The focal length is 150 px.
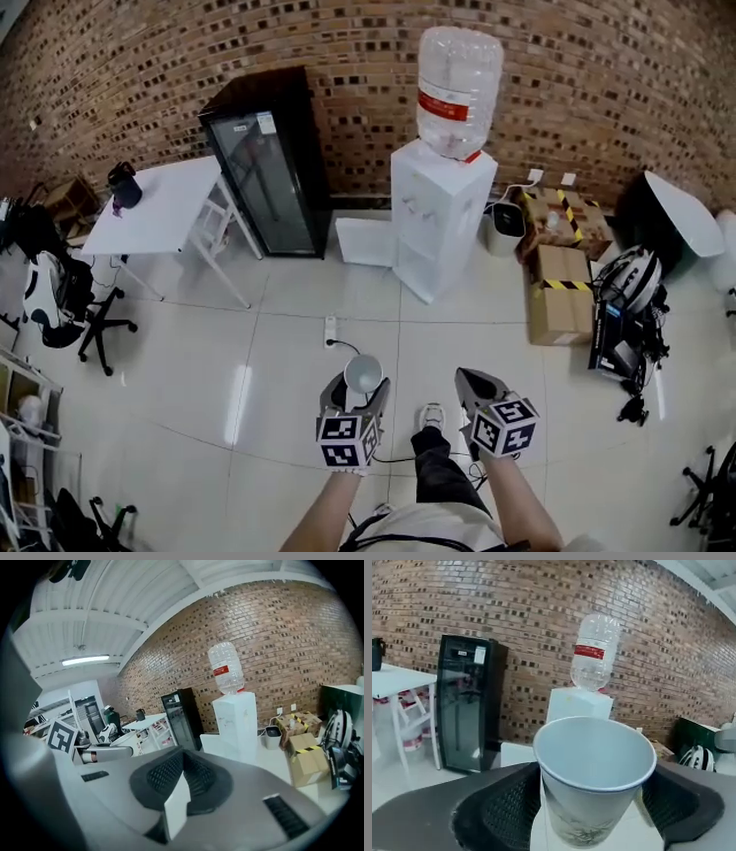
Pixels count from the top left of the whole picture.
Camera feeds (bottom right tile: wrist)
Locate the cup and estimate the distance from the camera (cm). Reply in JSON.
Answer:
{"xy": [593, 779], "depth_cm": 10.5}

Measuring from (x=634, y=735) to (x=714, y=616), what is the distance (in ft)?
9.068

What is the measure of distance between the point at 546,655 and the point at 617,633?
706 mm

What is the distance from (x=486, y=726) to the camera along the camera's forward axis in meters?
1.028

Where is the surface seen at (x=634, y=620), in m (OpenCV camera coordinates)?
(0.783, -0.841, 1.179)

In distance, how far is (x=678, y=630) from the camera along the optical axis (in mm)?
1207

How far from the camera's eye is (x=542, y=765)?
73 mm

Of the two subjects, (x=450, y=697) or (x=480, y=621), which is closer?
(x=450, y=697)

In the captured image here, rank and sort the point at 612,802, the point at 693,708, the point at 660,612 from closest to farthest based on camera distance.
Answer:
1. the point at 612,802
2. the point at 660,612
3. the point at 693,708

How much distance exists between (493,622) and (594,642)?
3.176 feet

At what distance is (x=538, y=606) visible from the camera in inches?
44.72

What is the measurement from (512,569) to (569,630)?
782 millimetres

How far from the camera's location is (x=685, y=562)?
3.012ft

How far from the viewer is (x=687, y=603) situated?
1094 mm

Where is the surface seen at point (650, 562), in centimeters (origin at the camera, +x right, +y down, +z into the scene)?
(99.4, -156.9, 95.4)

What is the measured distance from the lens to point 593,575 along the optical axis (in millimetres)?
1037

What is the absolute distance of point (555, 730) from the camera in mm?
101

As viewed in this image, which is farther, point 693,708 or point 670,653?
point 693,708
